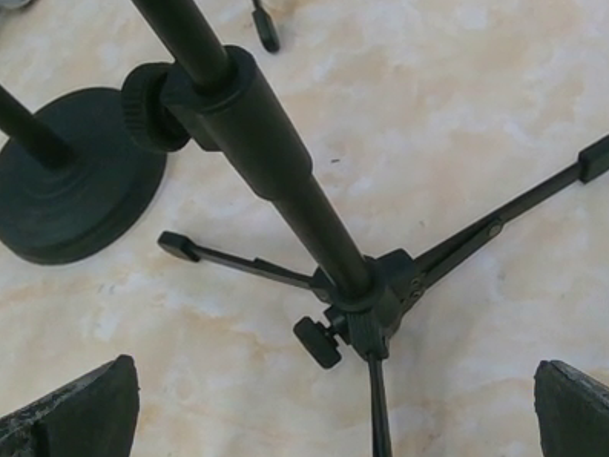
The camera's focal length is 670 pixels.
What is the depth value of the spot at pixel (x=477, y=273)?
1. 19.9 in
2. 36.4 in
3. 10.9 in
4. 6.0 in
3
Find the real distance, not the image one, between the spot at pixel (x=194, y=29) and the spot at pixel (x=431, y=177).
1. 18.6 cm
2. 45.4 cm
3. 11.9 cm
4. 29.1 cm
1
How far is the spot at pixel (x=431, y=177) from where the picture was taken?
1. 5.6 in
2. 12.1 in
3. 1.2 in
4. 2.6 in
2
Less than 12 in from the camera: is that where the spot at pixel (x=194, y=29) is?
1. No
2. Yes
2
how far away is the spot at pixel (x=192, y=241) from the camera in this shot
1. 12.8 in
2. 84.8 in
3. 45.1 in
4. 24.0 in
1
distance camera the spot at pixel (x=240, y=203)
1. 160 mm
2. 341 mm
2
